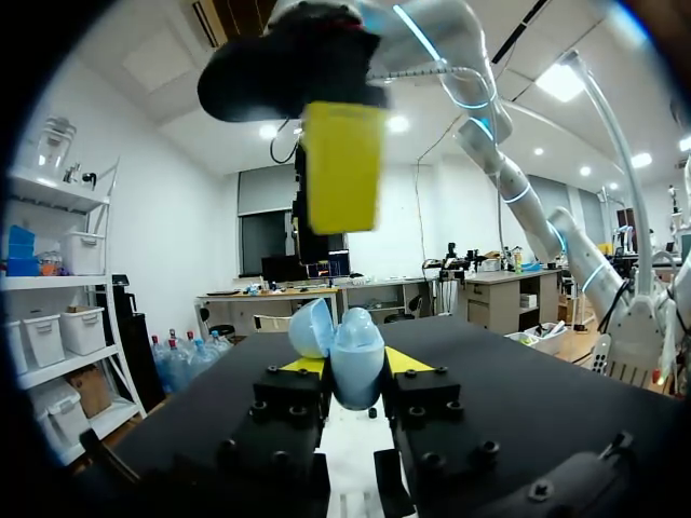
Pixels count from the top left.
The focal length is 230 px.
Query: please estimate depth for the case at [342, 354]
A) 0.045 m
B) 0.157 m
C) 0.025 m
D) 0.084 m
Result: D)
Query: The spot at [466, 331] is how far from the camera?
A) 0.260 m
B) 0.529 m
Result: B)
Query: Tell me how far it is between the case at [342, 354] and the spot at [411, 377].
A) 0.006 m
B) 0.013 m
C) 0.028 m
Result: C)
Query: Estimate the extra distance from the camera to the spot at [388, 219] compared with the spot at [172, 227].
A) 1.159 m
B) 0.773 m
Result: A)
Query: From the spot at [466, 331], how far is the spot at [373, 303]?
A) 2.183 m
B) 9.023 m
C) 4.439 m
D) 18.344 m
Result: A)
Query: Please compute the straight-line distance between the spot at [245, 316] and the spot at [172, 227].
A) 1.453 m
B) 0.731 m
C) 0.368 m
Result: A)
